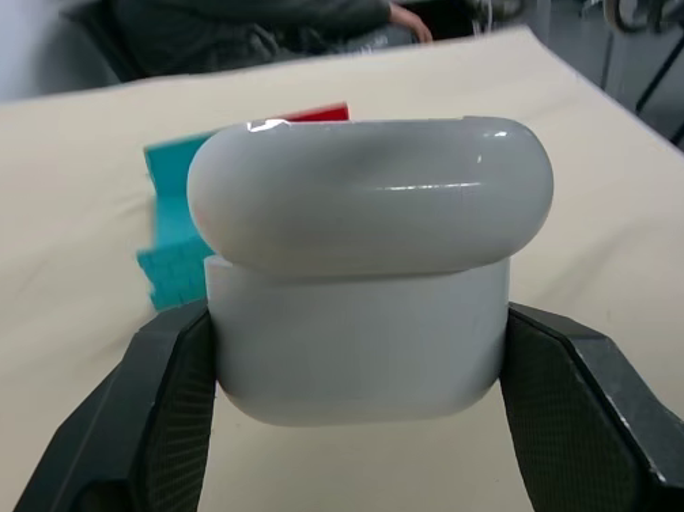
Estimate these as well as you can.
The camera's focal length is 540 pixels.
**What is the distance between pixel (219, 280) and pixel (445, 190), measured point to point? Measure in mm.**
39 mm

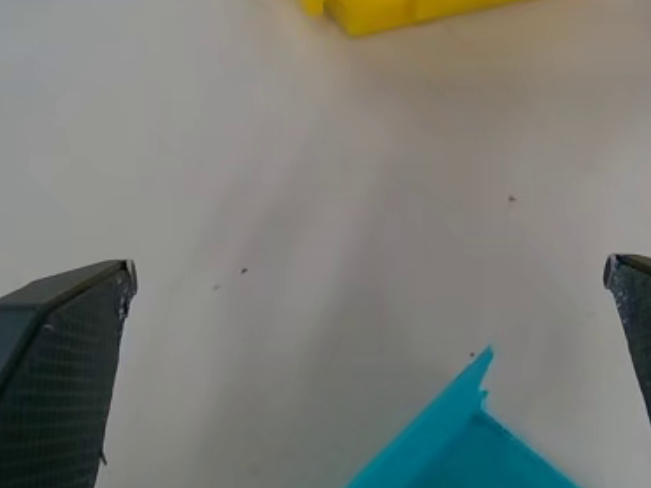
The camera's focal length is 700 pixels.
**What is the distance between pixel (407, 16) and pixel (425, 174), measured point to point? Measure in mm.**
92 mm

